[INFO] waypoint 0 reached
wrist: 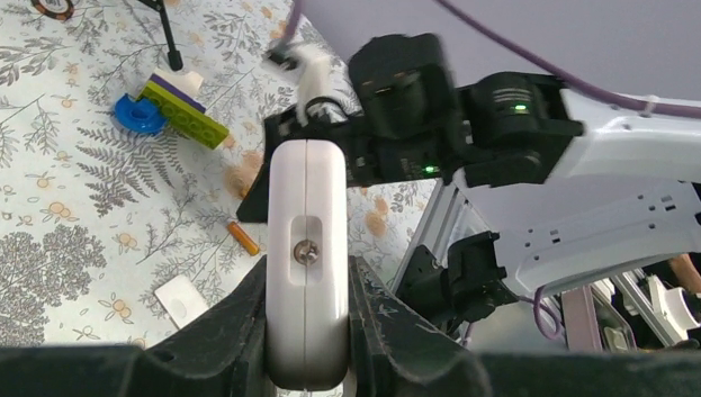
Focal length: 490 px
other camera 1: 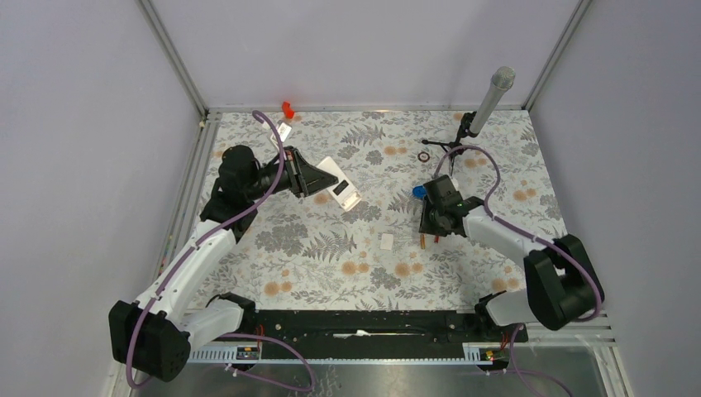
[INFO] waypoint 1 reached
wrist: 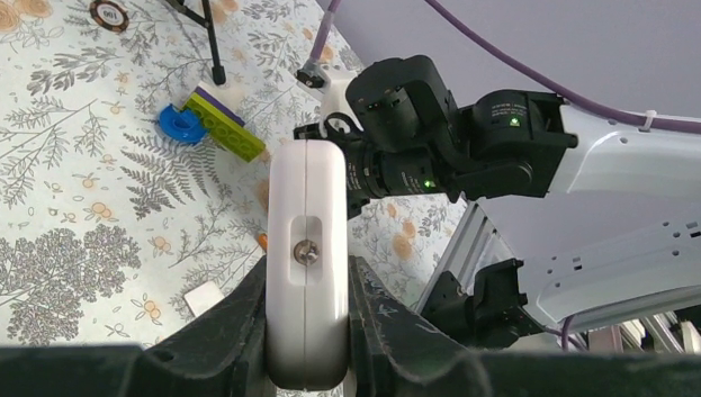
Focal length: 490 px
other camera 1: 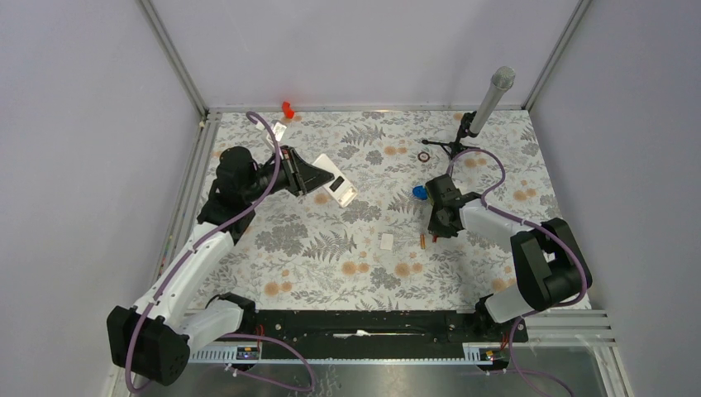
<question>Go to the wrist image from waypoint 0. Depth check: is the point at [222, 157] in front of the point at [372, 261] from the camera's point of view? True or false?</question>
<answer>True.</answer>
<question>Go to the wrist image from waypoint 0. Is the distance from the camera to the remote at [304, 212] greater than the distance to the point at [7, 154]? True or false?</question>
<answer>False.</answer>
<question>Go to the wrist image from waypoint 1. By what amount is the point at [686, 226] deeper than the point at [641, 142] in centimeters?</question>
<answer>Roughly 9.3 cm farther from the camera.</answer>
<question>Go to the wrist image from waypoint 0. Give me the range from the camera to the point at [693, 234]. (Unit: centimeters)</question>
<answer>Approximately 45.2 cm.</answer>
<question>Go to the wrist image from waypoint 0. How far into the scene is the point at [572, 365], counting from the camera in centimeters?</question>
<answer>Depth: 3.5 cm.</answer>
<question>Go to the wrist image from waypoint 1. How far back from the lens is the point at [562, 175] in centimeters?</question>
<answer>I'd estimate 37.8 cm.</answer>
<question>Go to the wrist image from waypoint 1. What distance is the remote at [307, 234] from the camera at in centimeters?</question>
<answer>Close to 9.9 cm.</answer>
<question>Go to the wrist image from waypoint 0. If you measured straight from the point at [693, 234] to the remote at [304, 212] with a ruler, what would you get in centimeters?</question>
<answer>I get 47.7 cm.</answer>
